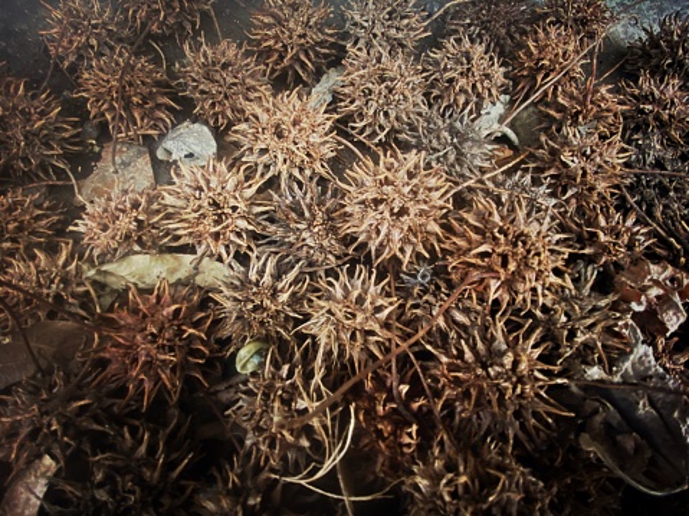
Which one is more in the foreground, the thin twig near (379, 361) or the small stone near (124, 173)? the thin twig
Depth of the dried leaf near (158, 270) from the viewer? about 250 mm
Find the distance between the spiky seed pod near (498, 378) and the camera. about 213 mm
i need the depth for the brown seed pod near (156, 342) about 222 mm
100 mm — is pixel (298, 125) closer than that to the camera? no
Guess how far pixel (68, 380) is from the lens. about 226 mm
